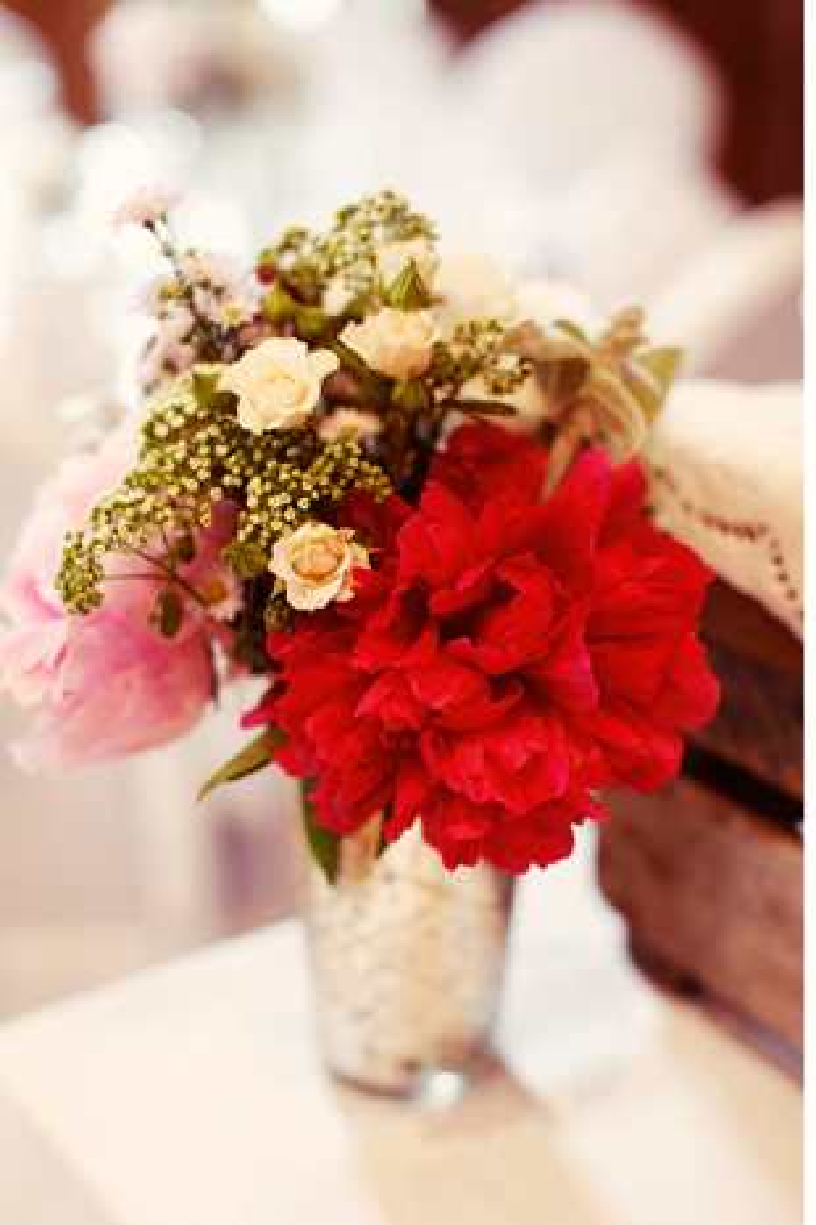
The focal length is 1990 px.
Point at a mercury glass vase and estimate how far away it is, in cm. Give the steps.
Position in the image: (404, 962)
Opposite edges: (396, 844), (414, 1091)
Apparent span = sqrt((414 - 396)**2 + (1091 - 844)**2) = 248 px
Actual span ~ 9.7 cm
Depth = focal length * actual span / apparent span = 1990 * 9.7 / 248 = 77.8 cm
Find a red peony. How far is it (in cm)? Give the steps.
Position in the image: (496, 659)
Opposite edges: (317, 807), (654, 533)
Apparent span = sqrt((654 - 317)**2 + (807 - 533)**2) = 434 px
Actual span ~ 14.0 cm
Depth = focal length * actual span / apparent span = 1990 * 14.0 / 434 = 64.2 cm
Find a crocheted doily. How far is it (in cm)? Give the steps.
Position in the image: (735, 486)
Opposite edges: (701, 380), (798, 636)
Apparent span = sqrt((798 - 701)**2 + (636 - 380)**2) = 274 px
Actual span ~ 10.5 cm
Depth = focal length * actual span / apparent span = 1990 * 10.5 / 274 = 76.3 cm
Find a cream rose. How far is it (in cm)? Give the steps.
Position in the image: (277, 383)
Opposite edges: (238, 404), (332, 354)
Apparent span = sqrt((332 - 238)**2 + (404 - 354)**2) = 106 px
Actual span ~ 3.5 cm
Depth = focal length * actual span / apparent span = 1990 * 3.5 / 106 = 65.7 cm
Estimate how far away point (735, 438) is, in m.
0.76
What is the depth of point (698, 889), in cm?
83.2
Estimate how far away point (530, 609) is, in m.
0.63
